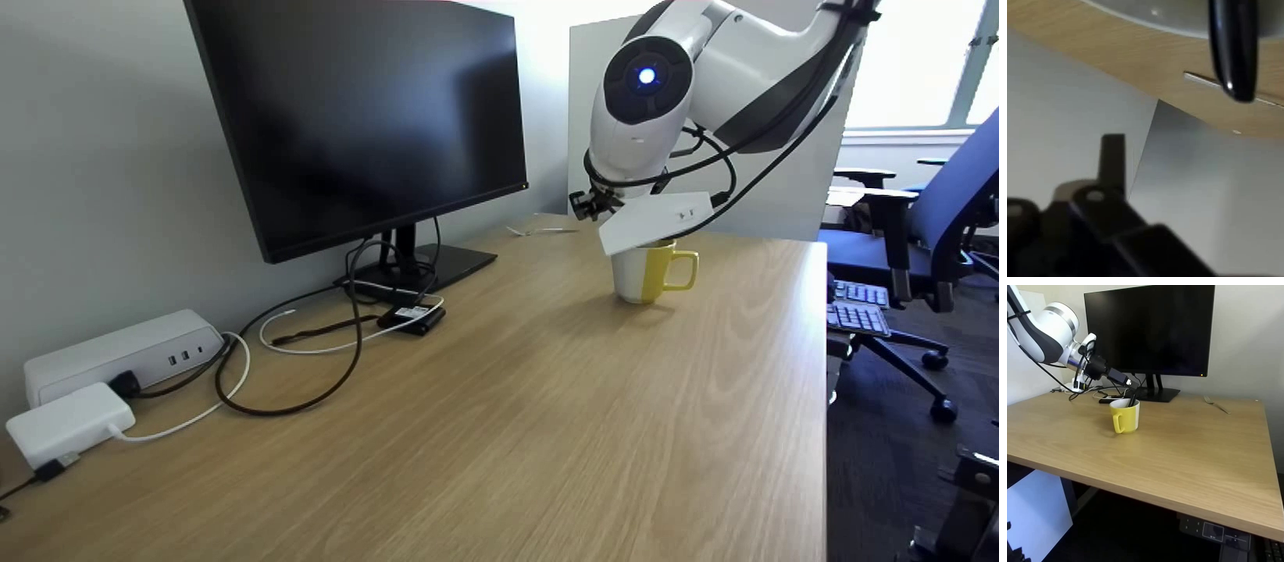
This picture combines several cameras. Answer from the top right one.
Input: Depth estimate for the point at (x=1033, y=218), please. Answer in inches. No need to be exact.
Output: Close to 5 in.
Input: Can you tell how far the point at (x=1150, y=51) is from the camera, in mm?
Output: About 534 mm from the camera.
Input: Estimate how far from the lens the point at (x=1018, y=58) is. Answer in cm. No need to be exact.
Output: Approximately 77 cm.
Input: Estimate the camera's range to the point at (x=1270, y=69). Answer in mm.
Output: It's roughly 487 mm from the lens.
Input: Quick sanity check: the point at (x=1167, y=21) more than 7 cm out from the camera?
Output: Yes
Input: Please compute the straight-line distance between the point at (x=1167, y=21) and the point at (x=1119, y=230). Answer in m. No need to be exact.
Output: They're about 0.09 m apart.
